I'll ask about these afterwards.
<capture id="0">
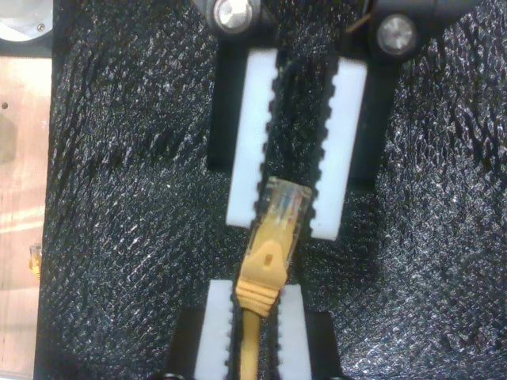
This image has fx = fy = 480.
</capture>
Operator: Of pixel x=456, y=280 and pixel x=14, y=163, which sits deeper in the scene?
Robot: Pixel x=14, y=163.
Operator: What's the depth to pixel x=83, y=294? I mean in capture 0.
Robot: 42.6 centimeters.
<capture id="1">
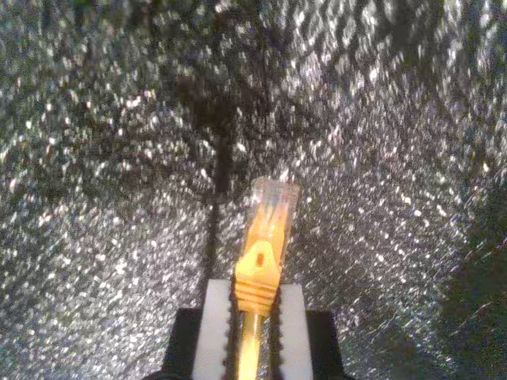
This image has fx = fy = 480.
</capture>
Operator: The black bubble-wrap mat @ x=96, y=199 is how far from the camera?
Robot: 19.1 centimeters.
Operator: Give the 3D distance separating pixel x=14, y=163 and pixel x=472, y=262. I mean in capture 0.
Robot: 47.2 centimeters.
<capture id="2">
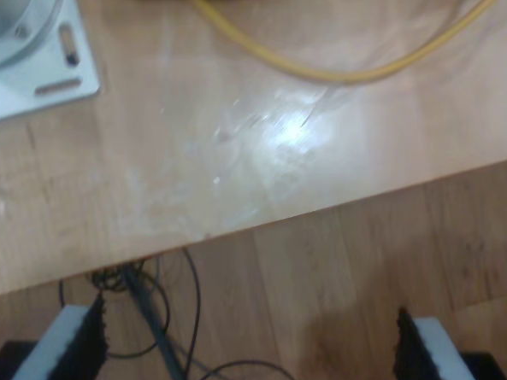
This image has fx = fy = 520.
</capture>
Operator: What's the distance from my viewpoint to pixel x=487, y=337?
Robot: 114.2 centimeters.
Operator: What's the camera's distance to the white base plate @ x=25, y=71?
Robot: 34.6 centimeters.
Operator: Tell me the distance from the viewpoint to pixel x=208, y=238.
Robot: 36.1 centimeters.
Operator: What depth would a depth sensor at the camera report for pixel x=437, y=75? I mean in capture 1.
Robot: 20.2 centimeters.
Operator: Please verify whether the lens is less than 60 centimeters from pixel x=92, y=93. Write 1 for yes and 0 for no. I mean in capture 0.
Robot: 1
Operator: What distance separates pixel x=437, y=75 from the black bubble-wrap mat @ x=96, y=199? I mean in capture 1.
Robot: 14.8 centimeters.
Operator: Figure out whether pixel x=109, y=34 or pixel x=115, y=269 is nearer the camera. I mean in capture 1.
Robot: Pixel x=109, y=34.
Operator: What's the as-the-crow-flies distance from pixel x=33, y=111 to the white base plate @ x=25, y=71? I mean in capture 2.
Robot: 2.6 centimeters.
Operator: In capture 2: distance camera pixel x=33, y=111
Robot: 34.9 centimeters.
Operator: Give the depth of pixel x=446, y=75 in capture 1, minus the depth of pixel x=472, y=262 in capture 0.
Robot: -17.0 centimeters.
